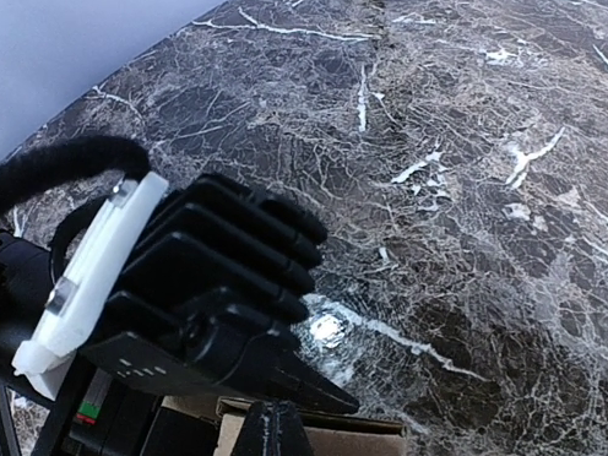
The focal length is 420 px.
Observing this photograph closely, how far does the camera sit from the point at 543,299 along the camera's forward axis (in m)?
0.19

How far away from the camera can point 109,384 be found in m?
0.11

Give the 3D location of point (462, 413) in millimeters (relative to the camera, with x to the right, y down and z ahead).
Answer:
(72, 84, 168)

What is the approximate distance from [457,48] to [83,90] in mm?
480

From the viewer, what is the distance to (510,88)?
10.93 inches

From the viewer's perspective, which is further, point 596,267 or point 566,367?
point 596,267

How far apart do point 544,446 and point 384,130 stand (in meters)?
0.22

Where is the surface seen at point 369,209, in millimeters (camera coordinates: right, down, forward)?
(39, -11, 250)

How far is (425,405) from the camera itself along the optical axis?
17.6cm

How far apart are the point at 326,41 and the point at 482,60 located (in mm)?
153

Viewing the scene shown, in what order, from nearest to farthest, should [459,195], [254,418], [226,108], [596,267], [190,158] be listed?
[254,418] < [596,267] < [459,195] < [190,158] < [226,108]

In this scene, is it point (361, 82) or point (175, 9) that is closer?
point (361, 82)

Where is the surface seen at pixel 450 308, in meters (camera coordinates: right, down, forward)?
(0.074, 0.040, 0.200)

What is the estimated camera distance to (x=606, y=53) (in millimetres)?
274

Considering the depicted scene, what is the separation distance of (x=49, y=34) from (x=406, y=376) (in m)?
0.56

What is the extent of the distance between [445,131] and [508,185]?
61mm

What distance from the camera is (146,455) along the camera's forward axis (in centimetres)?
10.1

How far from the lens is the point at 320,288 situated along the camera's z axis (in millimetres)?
227

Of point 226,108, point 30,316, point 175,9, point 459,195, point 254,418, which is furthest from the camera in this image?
point 175,9

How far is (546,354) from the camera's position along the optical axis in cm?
17.1

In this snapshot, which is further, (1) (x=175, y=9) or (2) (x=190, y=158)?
(1) (x=175, y=9)

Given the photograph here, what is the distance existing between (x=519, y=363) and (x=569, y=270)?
0.06 meters

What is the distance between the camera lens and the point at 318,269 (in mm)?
234
